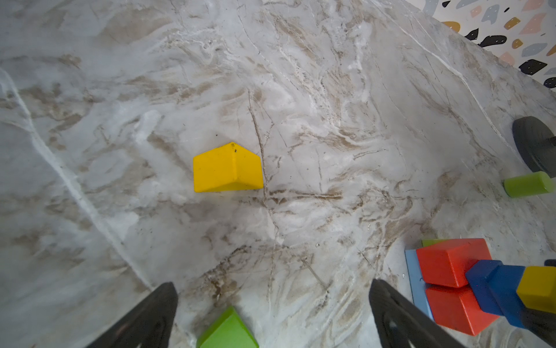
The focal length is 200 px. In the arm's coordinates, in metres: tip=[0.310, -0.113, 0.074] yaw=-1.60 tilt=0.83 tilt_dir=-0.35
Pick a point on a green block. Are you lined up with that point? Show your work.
Green block: at (228, 334)
Spot straight below the gripper: (245, 279)
Error right in the picture ≈ -0.012 m
Error up in the picture ≈ -0.029 m
Picture right, in the arm's axes = (cos(yaw), sin(yaw)) = (cos(-1.60), sin(-1.60)) = (-0.029, -1.000)
Picture up, in the arm's axes = (-sin(yaw), cos(yaw)) = (1.000, -0.029)
Move = error right × picture right + error up × picture up = -0.012 × (-0.029, -1.000) + (-0.029) × (1.000, -0.029) = (-0.029, 0.013) m
Target = tip + move = (0.310, -0.113) + (-0.029, 0.013) = (0.281, -0.100) m
Distance to move = √((-0.029)² + 0.013²) = 0.032 m
Lined up (within 0.02 m)? 0.032 ≥ 0.02, so no
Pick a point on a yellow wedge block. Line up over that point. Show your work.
Yellow wedge block: at (226, 168)
Spot straight below the gripper: (245, 279)
Error right in the picture ≈ -0.021 m
Error up in the picture ≈ 0.074 m
Picture right, in the arm's axes = (cos(yaw), sin(yaw)) = (cos(-1.60), sin(-1.60)) = (-0.029, -1.000)
Picture up, in the arm's axes = (-sin(yaw), cos(yaw)) = (1.000, -0.029)
Move = error right × picture right + error up × picture up = -0.021 × (-0.029, -1.000) + 0.074 × (1.000, -0.029) = (0.075, 0.019) m
Target = tip + move = (0.310, -0.113) + (0.075, 0.019) = (0.385, -0.094) m
Distance to move = √(0.075² + 0.019²) = 0.077 m
Already lined up (within 0.02 m)? 0.077 ≥ 0.02, so no
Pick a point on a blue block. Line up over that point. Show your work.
Blue block: at (479, 274)
Spot straight below the gripper: (245, 279)
Error right in the picture ≈ 0.187 m
Error up in the picture ≈ 0.000 m
Picture right, in the arm's axes = (cos(yaw), sin(yaw)) = (cos(-1.60), sin(-1.60)) = (-0.029, -1.000)
Picture up, in the arm's axes = (-sin(yaw), cos(yaw)) = (1.000, -0.029)
Move = error right × picture right + error up × picture up = 0.187 × (-0.029, -1.000) + 0.000 × (1.000, -0.029) = (-0.005, -0.187) m
Target = tip + move = (0.310, -0.113) + (-0.005, -0.187) = (0.305, -0.300) m
Distance to move = √((-0.005)² + (-0.187)²) = 0.187 m
Already lined up (within 0.02 m)? 0.187 ≥ 0.02, so no
